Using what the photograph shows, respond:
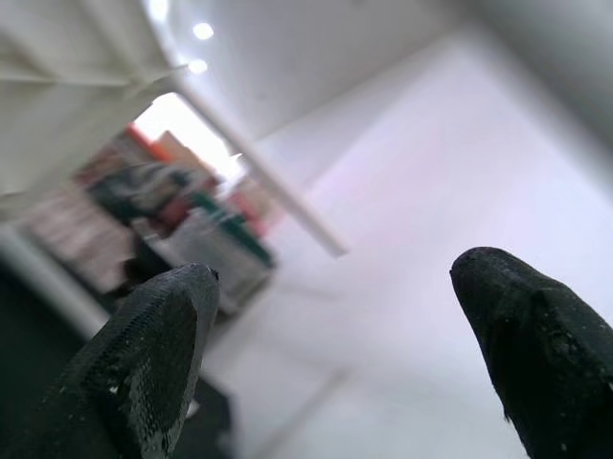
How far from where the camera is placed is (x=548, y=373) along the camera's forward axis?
0.216 feet

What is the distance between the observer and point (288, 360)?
0.752 m

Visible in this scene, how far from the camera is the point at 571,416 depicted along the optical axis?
62 mm

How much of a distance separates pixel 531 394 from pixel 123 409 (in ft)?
0.229

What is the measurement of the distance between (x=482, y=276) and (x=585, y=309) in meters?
0.023

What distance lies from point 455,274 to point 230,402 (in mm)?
778

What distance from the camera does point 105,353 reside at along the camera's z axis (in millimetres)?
61

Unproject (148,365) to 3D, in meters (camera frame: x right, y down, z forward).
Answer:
(-0.026, 0.024, 0.065)

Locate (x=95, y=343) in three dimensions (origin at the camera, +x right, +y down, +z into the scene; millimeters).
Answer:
(-35, 20, 64)

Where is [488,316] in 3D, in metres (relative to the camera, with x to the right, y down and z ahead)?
(0.039, 0.020, 0.083)

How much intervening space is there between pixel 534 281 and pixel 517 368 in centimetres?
1.7

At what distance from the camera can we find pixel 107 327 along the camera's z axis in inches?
2.64

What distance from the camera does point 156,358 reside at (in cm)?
6.7

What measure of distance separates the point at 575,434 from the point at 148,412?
6.9cm

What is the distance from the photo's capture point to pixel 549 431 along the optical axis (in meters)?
0.066

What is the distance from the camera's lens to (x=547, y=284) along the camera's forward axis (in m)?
0.073

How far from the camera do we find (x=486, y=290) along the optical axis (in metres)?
0.085
